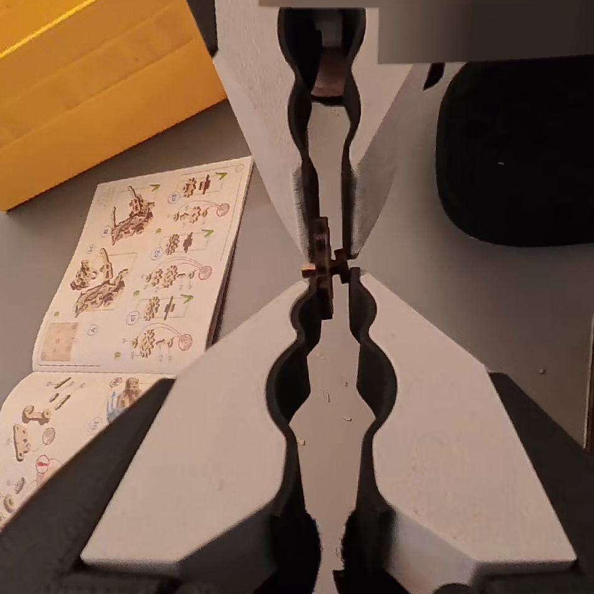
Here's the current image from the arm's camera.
State how much farther from the camera the point at x=277, y=147 is than the point at x=465, y=512. Give it in centimeters. Leave out the unit.
7.6
Can you tell me which is farther away, the point at x=399, y=471 or the point at x=217, y=188?
point at x=217, y=188
From where this photo was taken, how far away is the point at x=150, y=401 (centimeters)? Leave out the unit.
9.2
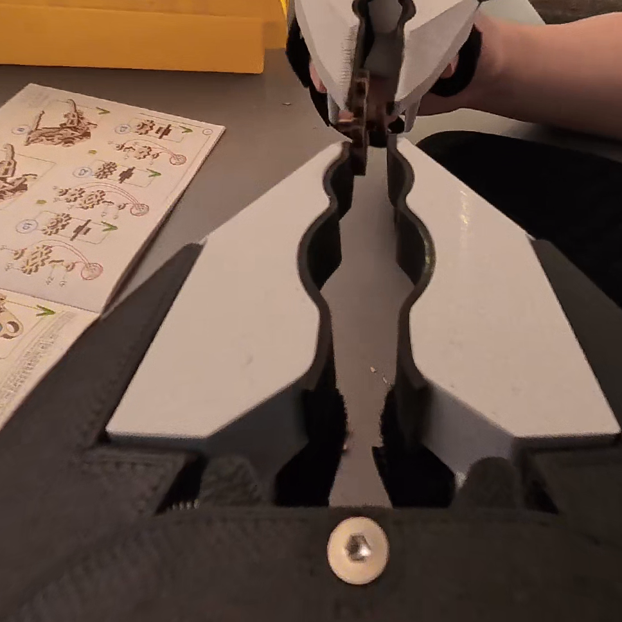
State how much farther from the camera the point at x=193, y=219 is than the point at x=22, y=336. Give it in centimeters. Leave out the unit.
4.9
Can you tell me which is farther away, the point at x=365, y=115 or the point at x=441, y=309?
point at x=365, y=115
From where this photo was taken, how far away is the point at x=515, y=13 (centimeters)? Leave out the unit.
46.8
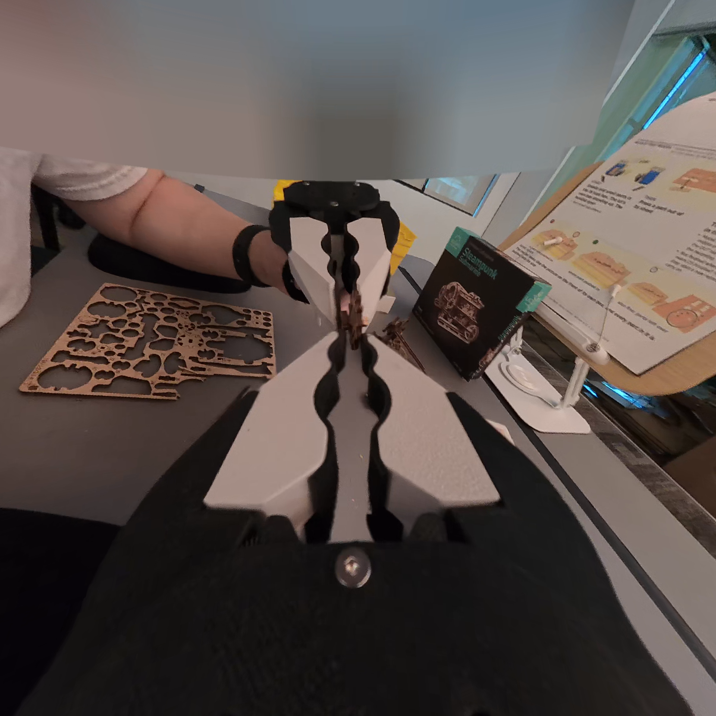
State how much farther from the camera the point at x=88, y=457 is than the point at x=51, y=646. Give it in centimeters. Leave out the unit.
7.5
Can you tell me which is farther away, the point at x=45, y=468 or the point at x=76, y=225?
point at x=76, y=225
From where this photo was taken, how far away is the point at x=136, y=337 (centimeters)? Leave out the unit.
28.7
